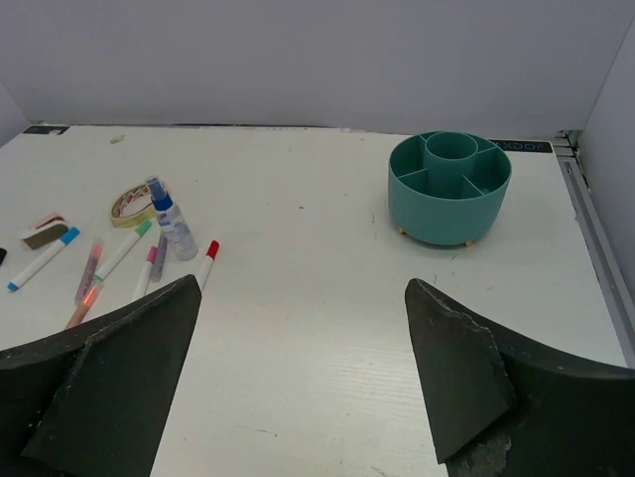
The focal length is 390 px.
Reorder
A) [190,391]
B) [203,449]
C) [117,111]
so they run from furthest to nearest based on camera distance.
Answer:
[117,111] → [190,391] → [203,449]

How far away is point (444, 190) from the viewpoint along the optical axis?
0.48 meters

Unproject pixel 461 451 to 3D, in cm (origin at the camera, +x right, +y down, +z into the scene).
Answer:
(3.5, 5.1, 9.4)

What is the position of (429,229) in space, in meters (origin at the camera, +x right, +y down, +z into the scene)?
(0.138, -0.019, 0.484)

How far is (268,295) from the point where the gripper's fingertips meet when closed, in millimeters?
349

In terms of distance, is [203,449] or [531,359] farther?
[203,449]

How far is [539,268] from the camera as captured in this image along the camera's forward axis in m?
0.48

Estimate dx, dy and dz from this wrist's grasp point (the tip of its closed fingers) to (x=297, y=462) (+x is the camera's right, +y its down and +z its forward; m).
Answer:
(-0.013, 0.184, 0.206)

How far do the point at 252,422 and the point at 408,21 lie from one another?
0.62 m

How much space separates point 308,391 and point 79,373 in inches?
13.84

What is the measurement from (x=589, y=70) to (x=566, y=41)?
0.07 meters

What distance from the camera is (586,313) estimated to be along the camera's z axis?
0.43m

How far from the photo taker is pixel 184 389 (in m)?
0.41

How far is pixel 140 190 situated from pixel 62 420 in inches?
25.64

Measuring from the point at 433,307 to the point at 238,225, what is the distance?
0.50 m

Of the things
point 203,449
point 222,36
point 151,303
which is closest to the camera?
point 151,303

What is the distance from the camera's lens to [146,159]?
74.2 cm

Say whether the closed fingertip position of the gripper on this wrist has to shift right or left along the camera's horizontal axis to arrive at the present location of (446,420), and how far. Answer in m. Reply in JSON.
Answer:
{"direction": "right", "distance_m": 0.041}

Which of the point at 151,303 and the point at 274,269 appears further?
the point at 274,269

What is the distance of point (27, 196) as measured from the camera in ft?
2.28

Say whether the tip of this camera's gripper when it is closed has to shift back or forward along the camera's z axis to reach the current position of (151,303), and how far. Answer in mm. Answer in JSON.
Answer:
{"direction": "back", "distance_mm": 38}

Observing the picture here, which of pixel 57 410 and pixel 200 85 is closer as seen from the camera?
pixel 57 410

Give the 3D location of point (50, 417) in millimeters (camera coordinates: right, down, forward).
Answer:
(-47, 30, 67)

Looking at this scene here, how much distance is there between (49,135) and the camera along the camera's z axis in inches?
33.49

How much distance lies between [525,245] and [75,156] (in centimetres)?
82.8

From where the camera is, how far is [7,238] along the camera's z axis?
2.031 ft

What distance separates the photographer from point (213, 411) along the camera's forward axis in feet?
1.30
